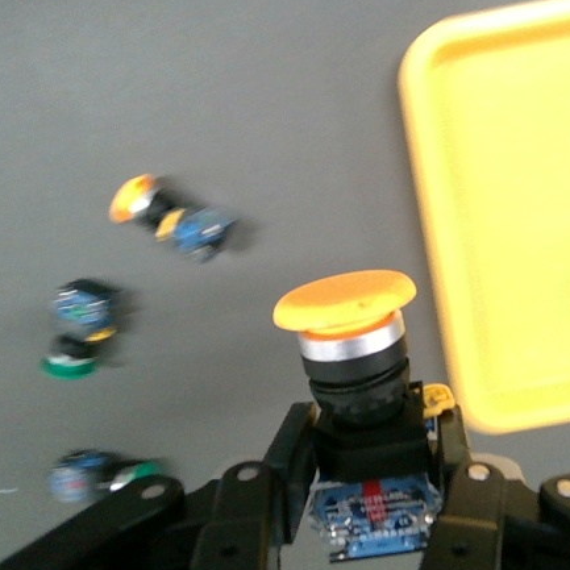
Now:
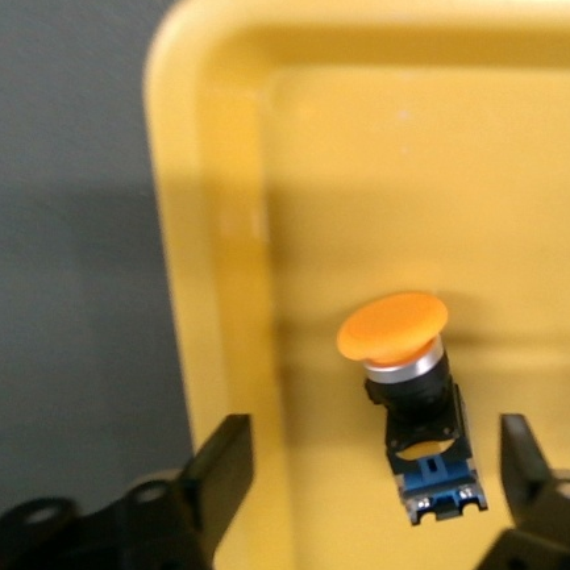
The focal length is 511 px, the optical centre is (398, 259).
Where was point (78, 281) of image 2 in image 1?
[351, 186]
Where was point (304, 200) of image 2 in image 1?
[459, 121]
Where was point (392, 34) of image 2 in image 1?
[496, 36]
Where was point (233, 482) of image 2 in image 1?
on the gripper
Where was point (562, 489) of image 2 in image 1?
on the gripper
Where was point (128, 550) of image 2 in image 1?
on the gripper
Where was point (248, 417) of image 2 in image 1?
on the gripper
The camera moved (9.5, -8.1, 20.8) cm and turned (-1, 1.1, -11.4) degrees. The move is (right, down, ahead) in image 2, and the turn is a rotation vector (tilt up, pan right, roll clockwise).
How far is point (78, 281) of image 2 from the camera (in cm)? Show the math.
Same point in image 1: (351, 186)
Lens distortion: small
Without the rotation = (351, 186) rotated by (1, -1.1, 11.4) degrees = (357, 168)
Disparity in x = 357 - 78 = 279 px
Pixels from centre = 357 - 398 = -41 px
Depth = (focal length * move right - pixels from centre * move ahead) / disparity = (511 * 9.5 - (-41) * 20.8) / 279 = (4854.5 - (-852.8)) / 279 = 5707.3 / 279 = 20.5 cm
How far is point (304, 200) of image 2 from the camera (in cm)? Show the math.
Same point in image 1: (459, 121)
Lens distortion: small
Without the rotation = (459, 121) rotated by (1, -1.1, 11.4) degrees = (476, 126)
Disparity in x = 476 - 304 = 172 px
Pixels from centre = 476 - 398 = 78 px
Depth = (focal length * move right - pixels from centre * move ahead) / disparity = (511 * 9.5 - 78 * 20.8) / 172 = (4854.5 - 1622.4) / 172 = 3232.1 / 172 = 18.8 cm
